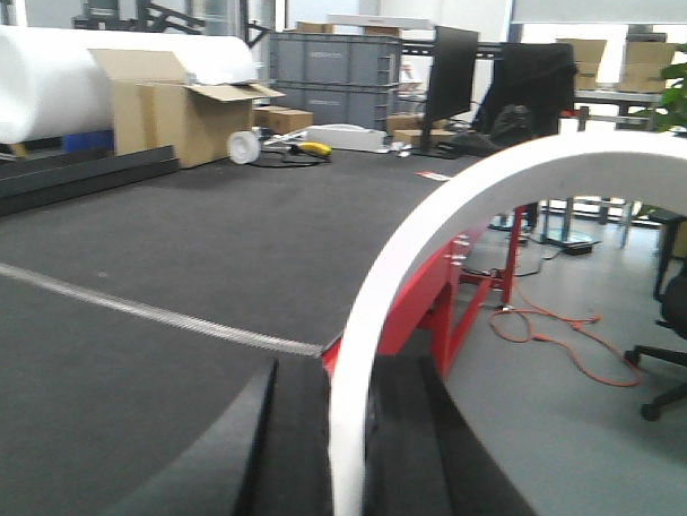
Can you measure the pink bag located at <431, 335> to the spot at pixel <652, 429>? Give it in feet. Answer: Not in view.
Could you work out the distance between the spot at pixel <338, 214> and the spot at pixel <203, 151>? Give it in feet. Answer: Around 2.6 ft.
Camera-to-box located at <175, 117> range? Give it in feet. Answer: Around 5.9 ft.
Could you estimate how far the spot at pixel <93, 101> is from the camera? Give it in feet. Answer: Around 6.0 ft.
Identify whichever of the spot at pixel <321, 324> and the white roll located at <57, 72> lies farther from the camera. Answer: The white roll located at <57, 72>.
